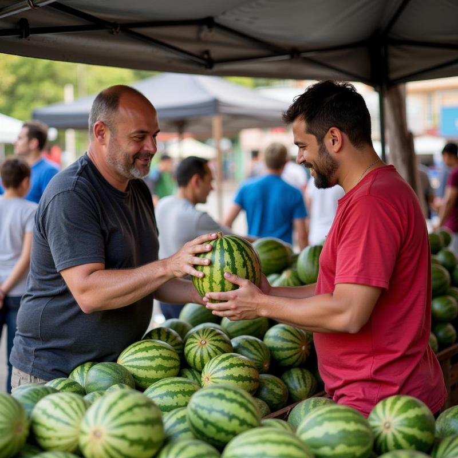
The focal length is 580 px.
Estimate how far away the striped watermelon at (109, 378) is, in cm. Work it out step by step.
Endpoints: (84, 386), (134, 381)
Physical span ≈ 24.2 cm
Apparent span = √((134 − 84)² + (386 − 381)²) = 50 px
Depth = focal length × physical span ÷ apparent span = 580 × 24.2 ÷ 50 = 280.7 cm
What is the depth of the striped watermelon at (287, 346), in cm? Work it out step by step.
Endpoints: (263, 340), (311, 340)
Physical span ≈ 28.8 cm
Apparent span = 311 − 263 = 48 px
Depth = focal length × physical span ÷ apparent span = 580 × 28.8 ÷ 48 = 348.0 cm
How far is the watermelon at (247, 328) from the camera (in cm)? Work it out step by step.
Endpoints: (220, 326), (269, 326)
Physical span ≈ 31.5 cm
Apparent span = 269 − 220 = 49 px
Depth = focal length × physical span ÷ apparent span = 580 × 31.5 ÷ 49 = 372.9 cm
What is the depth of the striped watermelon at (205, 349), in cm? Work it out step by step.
Endpoints: (185, 361), (226, 335)
Physical span ≈ 26.4 cm
Apparent span = √((226 − 185)² + (361 − 335)²) = 49 px
Depth = focal length × physical span ÷ apparent span = 580 × 26.4 ÷ 49 = 312.5 cm
